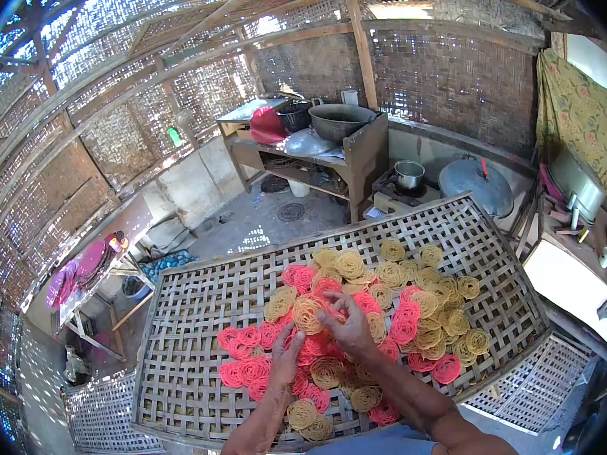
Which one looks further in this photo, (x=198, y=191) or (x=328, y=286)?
(x=198, y=191)

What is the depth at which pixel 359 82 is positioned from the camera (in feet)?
4.652

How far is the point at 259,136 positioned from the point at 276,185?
79.7cm

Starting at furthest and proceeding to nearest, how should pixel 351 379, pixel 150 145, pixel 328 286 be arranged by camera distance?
1. pixel 150 145
2. pixel 328 286
3. pixel 351 379

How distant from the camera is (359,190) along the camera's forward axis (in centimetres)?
139.6

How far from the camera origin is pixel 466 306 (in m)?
0.447

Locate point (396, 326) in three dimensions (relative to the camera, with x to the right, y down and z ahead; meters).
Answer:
(0.210, 0.224, 0.462)

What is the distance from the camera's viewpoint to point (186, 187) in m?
2.025

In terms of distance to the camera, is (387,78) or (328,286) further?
(387,78)

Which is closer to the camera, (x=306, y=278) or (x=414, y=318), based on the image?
(x=414, y=318)

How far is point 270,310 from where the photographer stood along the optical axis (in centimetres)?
54.8

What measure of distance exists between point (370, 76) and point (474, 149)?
33.35 inches

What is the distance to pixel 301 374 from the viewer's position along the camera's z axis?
1.390ft

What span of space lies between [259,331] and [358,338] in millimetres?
267

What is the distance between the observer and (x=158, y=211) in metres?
1.841

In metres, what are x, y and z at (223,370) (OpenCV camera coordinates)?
(-0.185, 0.339, 0.451)

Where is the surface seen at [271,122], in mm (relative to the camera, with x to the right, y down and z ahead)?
(-239, -794, 1628)

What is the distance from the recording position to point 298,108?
1696mm

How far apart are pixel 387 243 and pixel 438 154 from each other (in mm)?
1060

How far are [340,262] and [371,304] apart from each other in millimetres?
148

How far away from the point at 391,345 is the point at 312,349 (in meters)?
0.178

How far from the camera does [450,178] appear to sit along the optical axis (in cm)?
93.4

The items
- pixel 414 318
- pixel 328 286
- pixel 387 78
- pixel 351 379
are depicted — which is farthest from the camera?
pixel 387 78
